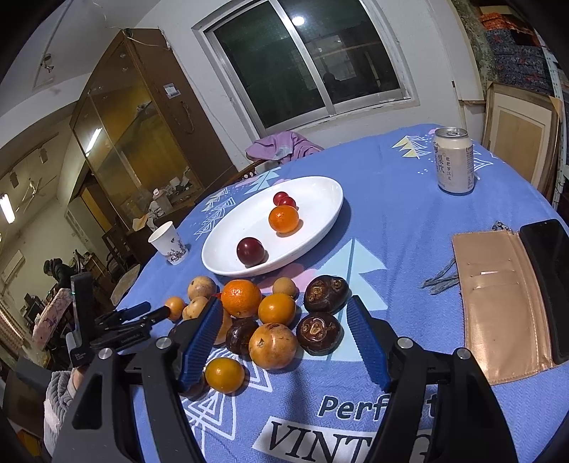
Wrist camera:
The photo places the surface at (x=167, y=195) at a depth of 159.8 centimetres.
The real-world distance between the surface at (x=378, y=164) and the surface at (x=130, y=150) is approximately 164.8 centimetres.
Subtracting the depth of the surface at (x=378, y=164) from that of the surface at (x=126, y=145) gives 77.3 centimetres.
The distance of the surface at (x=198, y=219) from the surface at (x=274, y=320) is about 52.5 centimetres.
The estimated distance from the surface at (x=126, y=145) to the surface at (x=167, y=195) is 56.1 centimetres.
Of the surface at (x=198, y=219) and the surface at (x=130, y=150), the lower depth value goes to the surface at (x=198, y=219).
